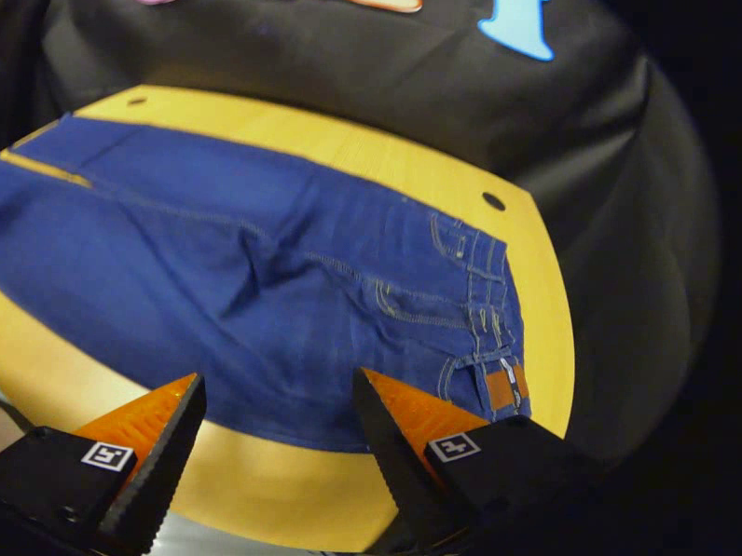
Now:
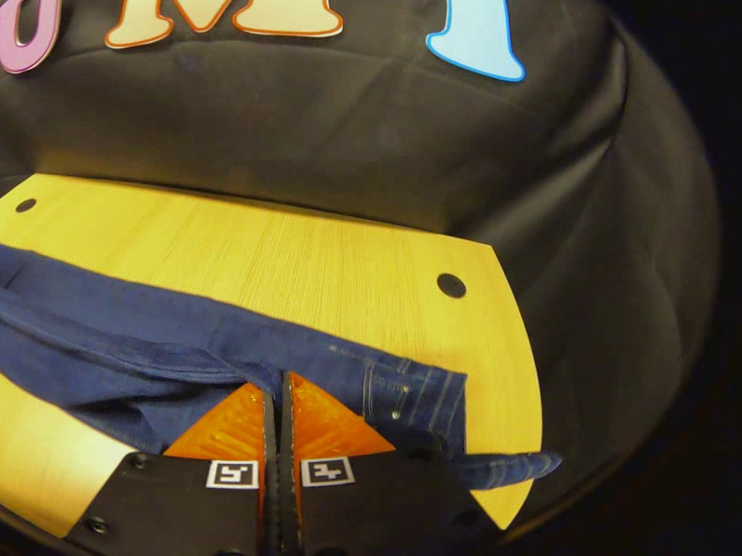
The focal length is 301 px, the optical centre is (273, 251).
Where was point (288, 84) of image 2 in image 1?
[379, 37]
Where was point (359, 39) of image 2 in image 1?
[431, 16]
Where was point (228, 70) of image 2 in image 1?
[336, 21]
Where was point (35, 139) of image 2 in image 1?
[155, 55]
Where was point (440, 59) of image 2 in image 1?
[489, 37]
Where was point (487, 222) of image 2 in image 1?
[528, 175]
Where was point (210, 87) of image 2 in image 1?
[320, 31]
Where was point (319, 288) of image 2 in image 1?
[395, 174]
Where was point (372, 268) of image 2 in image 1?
[433, 173]
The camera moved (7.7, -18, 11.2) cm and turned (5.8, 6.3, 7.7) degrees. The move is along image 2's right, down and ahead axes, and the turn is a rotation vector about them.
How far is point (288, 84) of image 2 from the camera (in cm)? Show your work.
In image 1: (379, 37)
Lens distortion: too large to triangulate
Estimated depth ≈ 38.9 cm
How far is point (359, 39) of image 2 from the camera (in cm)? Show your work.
In image 1: (431, 16)
Lens distortion: too large to triangulate
Estimated depth ≈ 31.9 cm
